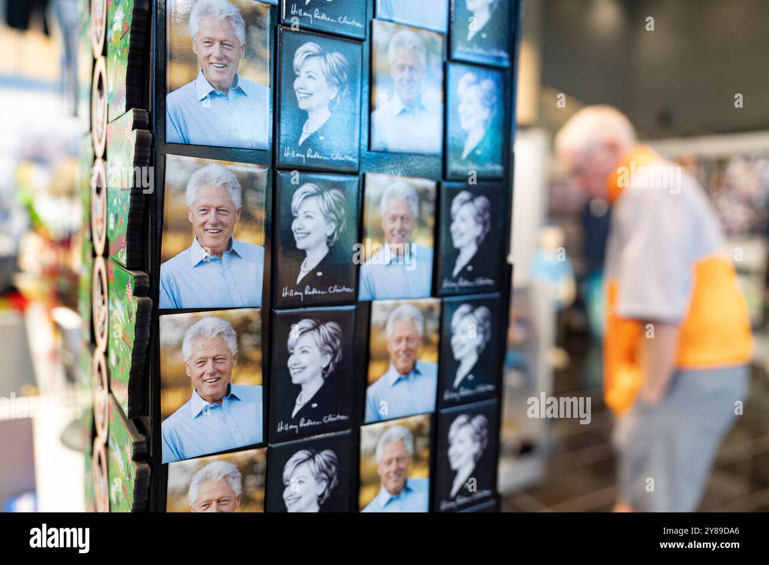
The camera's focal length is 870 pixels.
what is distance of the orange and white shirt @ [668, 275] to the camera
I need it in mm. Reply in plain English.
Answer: The depth of the orange and white shirt @ [668, 275] is 2384 mm.
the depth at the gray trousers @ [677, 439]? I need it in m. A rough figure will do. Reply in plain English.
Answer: From the viewpoint of this photo, the gray trousers @ [677, 439] is 2.54 m away.
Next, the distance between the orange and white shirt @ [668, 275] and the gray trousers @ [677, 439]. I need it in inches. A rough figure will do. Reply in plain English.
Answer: The orange and white shirt @ [668, 275] and the gray trousers @ [677, 439] are 20 in apart.
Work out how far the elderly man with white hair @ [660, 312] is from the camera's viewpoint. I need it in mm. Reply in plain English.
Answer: The elderly man with white hair @ [660, 312] sits 2391 mm from the camera.
